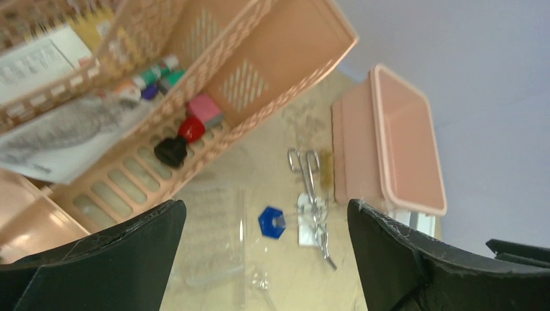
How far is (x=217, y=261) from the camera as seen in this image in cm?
40.7

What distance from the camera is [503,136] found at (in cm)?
80.0

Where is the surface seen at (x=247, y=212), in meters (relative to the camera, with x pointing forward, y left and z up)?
(0.458, 0.052, -0.090)

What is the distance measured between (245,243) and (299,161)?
0.644 feet

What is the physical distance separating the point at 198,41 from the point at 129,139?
0.533ft

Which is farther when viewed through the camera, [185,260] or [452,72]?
[452,72]

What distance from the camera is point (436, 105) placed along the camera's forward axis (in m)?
0.870

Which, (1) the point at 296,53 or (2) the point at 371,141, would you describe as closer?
(1) the point at 296,53

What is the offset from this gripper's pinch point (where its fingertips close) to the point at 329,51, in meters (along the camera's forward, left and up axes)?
(0.159, -0.063, 0.143)

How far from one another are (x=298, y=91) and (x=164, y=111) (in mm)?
172

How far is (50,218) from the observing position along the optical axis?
1.002 feet

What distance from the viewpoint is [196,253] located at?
392 millimetres

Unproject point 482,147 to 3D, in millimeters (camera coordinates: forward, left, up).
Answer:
(835, -615, 32)

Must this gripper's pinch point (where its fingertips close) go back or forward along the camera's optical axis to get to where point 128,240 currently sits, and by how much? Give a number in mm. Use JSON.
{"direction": "back", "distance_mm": 56}

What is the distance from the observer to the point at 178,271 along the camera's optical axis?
0.373 metres

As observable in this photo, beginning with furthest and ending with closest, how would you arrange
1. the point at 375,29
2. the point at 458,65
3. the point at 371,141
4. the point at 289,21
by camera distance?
the point at 458,65, the point at 375,29, the point at 371,141, the point at 289,21

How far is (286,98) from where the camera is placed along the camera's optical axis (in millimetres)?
285

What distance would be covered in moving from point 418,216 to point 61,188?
0.760 metres

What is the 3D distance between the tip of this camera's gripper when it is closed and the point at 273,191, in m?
0.354

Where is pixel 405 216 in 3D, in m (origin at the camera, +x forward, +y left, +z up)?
(0.712, -0.325, -0.149)

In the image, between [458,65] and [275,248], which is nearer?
[275,248]

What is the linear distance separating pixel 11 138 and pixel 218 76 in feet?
0.827

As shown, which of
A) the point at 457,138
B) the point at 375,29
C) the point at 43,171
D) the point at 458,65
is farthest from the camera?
the point at 457,138

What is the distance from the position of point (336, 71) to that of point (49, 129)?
0.617 meters

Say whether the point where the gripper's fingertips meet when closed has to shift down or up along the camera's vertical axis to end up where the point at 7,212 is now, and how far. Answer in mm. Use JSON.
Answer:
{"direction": "down", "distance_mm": 29}

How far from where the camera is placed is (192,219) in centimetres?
40.0

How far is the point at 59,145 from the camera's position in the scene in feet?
0.826
